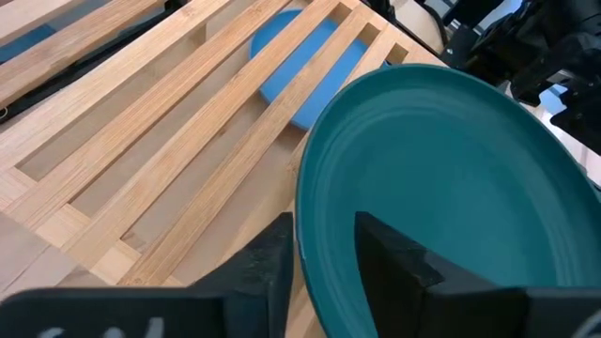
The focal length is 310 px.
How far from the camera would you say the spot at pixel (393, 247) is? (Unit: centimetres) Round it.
8 cm

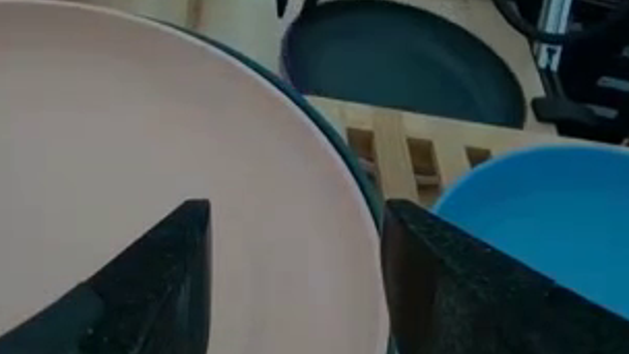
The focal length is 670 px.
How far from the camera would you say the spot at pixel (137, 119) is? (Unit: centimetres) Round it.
24 cm

